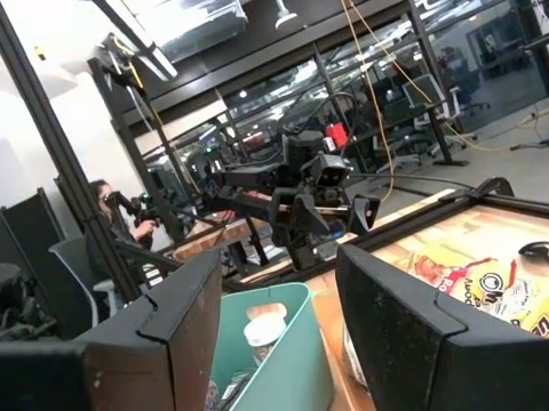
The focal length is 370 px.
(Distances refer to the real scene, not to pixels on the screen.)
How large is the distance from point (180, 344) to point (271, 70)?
431.5cm

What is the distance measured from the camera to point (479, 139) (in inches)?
184.96

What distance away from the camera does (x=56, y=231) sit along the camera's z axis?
3.319 m

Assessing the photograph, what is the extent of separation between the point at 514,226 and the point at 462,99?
4433 mm

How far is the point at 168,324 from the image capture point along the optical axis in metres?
0.062

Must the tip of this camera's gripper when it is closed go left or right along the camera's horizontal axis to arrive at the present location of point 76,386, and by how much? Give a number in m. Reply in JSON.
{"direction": "left", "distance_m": 0.022}

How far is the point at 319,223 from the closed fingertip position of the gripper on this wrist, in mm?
463

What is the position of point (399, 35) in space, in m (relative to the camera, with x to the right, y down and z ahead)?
(1.391, -1.898, 4.229)

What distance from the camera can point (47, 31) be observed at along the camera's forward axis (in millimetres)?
3180

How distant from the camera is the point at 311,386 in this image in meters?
0.356

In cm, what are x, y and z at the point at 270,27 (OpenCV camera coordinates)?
(-5.0, -194.4, 406.2)

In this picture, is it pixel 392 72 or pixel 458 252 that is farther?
pixel 392 72

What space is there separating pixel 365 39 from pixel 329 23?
43.6cm

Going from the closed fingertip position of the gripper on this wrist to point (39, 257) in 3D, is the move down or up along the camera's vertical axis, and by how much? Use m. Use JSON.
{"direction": "down", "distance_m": 0.465}

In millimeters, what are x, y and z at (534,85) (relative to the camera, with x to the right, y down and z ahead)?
(3034, -1412, 4507)

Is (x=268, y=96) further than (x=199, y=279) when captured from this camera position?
Yes

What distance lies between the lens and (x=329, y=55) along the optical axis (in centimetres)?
417.0

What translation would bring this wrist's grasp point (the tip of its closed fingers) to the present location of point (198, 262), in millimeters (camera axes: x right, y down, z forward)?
(-23, -4, -17)

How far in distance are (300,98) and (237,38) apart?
0.956 m

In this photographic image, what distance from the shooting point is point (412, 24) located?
422.0 cm

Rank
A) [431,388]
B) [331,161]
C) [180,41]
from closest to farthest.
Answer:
[431,388] < [331,161] < [180,41]

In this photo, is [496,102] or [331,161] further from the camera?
[496,102]

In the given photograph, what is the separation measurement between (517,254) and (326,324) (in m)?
0.290

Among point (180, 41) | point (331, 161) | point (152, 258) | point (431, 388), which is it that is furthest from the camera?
point (180, 41)

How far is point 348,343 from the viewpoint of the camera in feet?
1.251

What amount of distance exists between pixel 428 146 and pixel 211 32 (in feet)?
9.321

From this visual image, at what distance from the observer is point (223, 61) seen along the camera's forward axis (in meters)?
4.068
